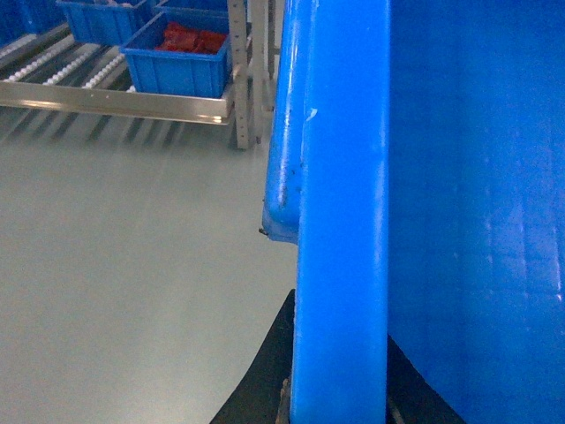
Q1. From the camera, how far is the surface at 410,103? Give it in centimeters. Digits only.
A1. 23.5

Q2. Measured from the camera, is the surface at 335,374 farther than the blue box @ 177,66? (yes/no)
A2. no

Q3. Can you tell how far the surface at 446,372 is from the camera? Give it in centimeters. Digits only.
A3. 20.3

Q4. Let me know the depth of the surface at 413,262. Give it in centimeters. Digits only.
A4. 21.6

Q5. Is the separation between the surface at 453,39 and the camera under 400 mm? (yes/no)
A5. yes

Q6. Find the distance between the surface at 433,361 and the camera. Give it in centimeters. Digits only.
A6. 20.4

